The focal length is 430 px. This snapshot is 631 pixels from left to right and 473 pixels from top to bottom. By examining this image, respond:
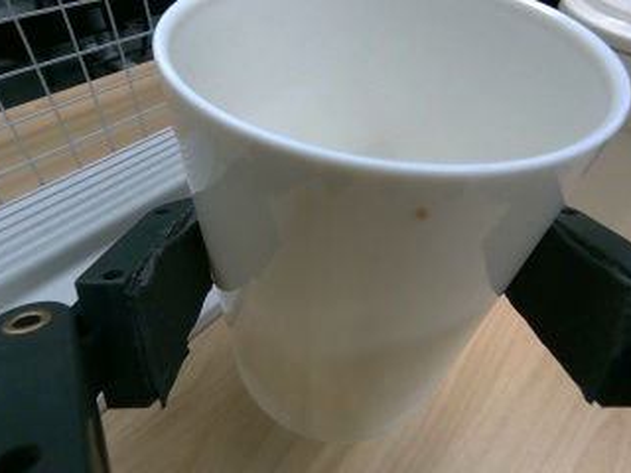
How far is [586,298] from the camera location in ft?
0.25

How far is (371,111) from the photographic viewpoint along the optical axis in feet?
0.38

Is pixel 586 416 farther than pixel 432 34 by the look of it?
Yes

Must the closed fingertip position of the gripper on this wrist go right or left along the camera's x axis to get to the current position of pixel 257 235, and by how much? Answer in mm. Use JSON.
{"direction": "left", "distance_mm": 17}

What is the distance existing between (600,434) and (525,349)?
0.159 ft

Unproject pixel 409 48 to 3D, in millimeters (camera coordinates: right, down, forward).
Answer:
(23, -45, 102)

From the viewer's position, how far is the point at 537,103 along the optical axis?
88 mm

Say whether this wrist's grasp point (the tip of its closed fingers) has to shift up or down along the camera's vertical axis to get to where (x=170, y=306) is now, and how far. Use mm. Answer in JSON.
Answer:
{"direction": "down", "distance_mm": 18}

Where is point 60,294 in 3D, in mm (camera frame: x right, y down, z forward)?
(-129, 30, 220)

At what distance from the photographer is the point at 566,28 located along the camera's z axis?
8.2 cm

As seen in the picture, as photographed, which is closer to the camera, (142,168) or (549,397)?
(549,397)

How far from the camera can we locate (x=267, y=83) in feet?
0.33

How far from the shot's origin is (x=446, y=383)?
8.20 inches

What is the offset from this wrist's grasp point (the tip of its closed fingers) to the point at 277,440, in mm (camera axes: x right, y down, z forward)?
(-25, 93, 78)

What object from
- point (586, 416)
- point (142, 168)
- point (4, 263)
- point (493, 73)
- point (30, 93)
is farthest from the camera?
point (30, 93)

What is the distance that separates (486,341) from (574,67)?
0.574ft

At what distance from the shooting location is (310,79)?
0.348 ft

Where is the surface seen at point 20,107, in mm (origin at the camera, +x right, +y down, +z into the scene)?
(-249, -109, 368)

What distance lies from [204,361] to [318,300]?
0.524ft

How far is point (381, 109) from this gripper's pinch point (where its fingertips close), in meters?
0.03

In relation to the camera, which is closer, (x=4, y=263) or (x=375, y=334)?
(x=375, y=334)

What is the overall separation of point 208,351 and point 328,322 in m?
0.16

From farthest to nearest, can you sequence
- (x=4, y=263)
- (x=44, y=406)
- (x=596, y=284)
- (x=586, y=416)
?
(x=4, y=263) > (x=586, y=416) > (x=596, y=284) > (x=44, y=406)

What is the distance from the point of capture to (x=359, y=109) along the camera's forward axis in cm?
11.4

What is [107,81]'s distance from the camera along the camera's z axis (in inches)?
15.91

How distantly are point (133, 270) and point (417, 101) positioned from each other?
7.8 cm
